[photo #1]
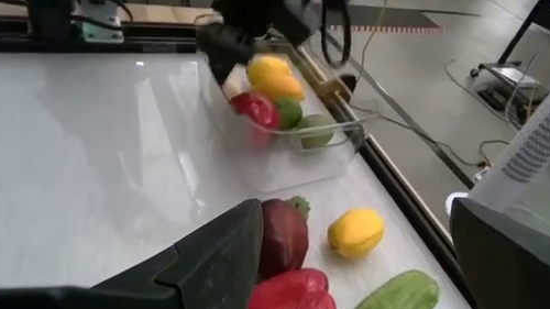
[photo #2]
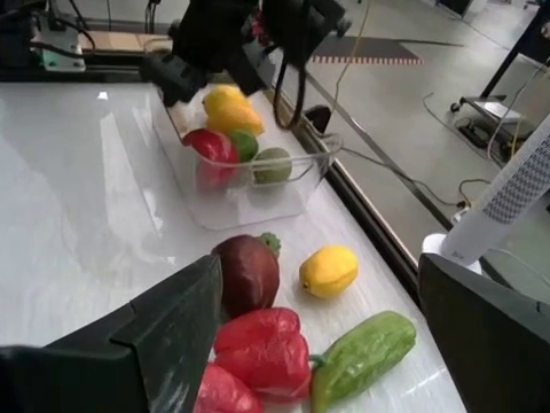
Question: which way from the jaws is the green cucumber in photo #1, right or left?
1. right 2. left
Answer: 1. right

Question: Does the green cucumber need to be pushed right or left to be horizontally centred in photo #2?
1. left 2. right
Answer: 1. left

